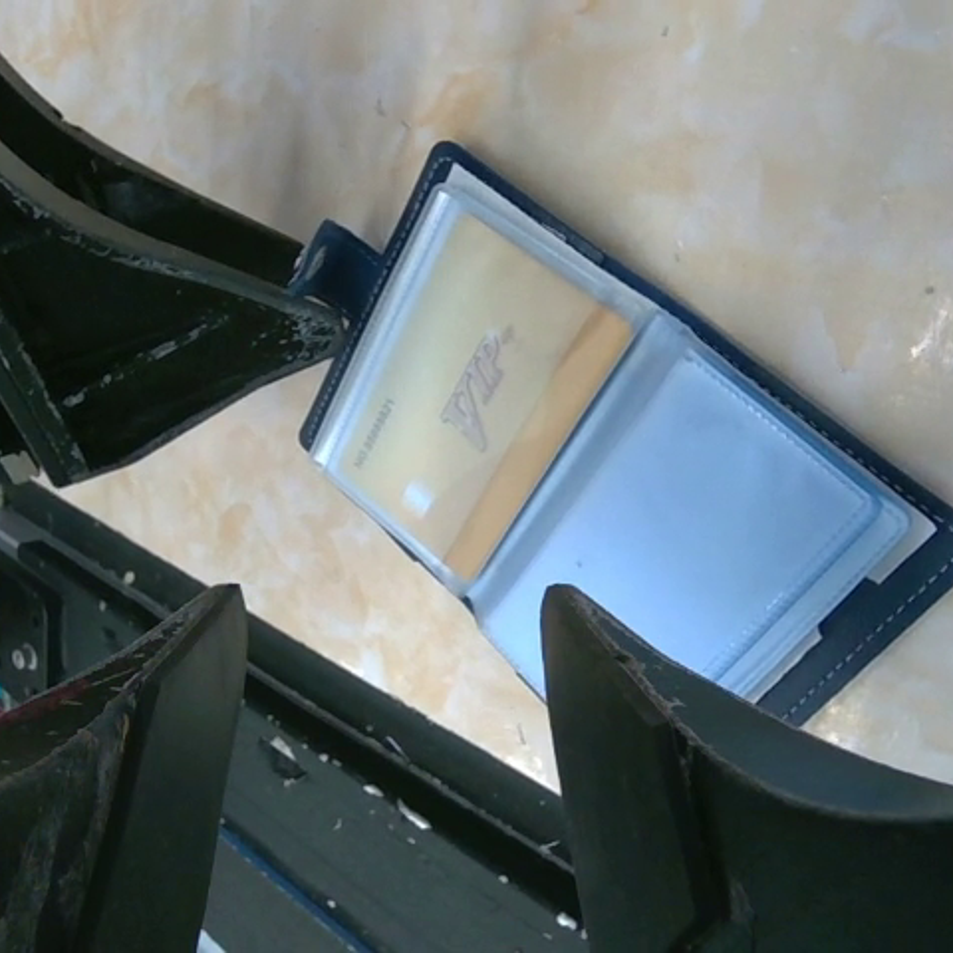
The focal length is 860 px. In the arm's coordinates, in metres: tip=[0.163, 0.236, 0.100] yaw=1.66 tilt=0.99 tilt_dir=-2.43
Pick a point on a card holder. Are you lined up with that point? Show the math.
Card holder: pixel (785, 626)
Where the gripper would land, going straight down: (610, 539)
Error right in the image ≈ 0.041 m
Error up in the image ≈ -0.014 m
Image right, in the arm's axes = (cos(yaw), sin(yaw)) = (cos(1.66), sin(1.66)) = (-0.089, 0.996)
Image up, in the arm's axes = (-sin(yaw), cos(yaw)) = (-0.996, -0.089)
Move = error right · image right + error up · image up = 0.041 · (-0.089, 0.996) + (-0.014) · (-0.996, -0.089) = (0.010, 0.042) m
New position = tip + move = (0.163, 0.236) + (0.010, 0.042) = (0.173, 0.278) m
Length of the move = √(0.010² + 0.042²) = 0.043 m
Lined up (within 0.02 m)? 0.043 ≥ 0.02, so no
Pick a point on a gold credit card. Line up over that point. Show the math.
Gold credit card: pixel (511, 342)
Where the gripper would land, going straight down: (610, 539)
Error right in the image ≈ -0.028 m
Error up in the image ≈ 0.048 m
Image right, in the arm's axes = (cos(yaw), sin(yaw)) = (cos(1.66), sin(1.66)) = (-0.089, 0.996)
Image up, in the arm's axes = (-sin(yaw), cos(yaw)) = (-0.996, -0.089)
Move = error right · image right + error up · image up = -0.028 · (-0.089, 0.996) + 0.048 · (-0.996, -0.089) = (-0.045, -0.032) m
New position = tip + move = (0.163, 0.236) + (-0.045, -0.032) = (0.118, 0.204) m
Length of the move = √((-0.045)² + (-0.032)²) = 0.055 m
Already lined up (within 0.02 m)? 0.055 ≥ 0.02, so no
